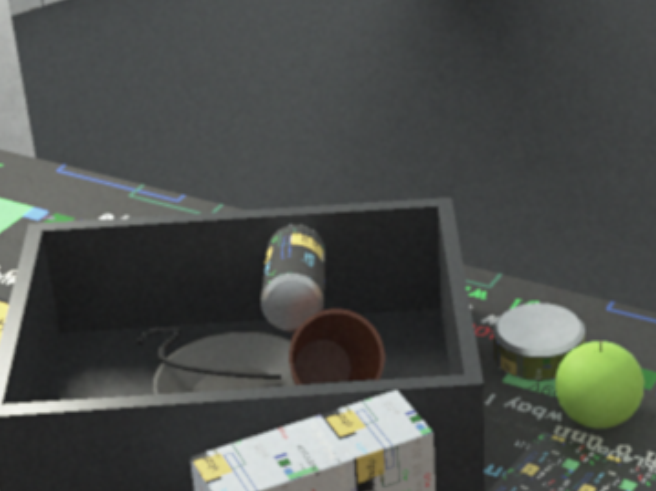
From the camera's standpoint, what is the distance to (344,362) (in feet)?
4.964

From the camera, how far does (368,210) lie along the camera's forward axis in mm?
1591

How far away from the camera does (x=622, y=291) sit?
292.2cm

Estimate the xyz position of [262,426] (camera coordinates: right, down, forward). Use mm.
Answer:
(-53, 146, 1363)

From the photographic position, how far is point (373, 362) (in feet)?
4.717

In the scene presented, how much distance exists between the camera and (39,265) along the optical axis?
5.149 ft

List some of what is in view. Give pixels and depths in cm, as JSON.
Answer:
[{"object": "cup", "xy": [335, 349], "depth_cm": 151.4}]

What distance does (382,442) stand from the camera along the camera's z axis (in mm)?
1161

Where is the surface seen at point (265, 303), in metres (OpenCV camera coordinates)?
(-0.053, 0.050, 1.445)

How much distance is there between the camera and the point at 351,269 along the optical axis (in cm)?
162.5

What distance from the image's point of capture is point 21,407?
4.452 ft
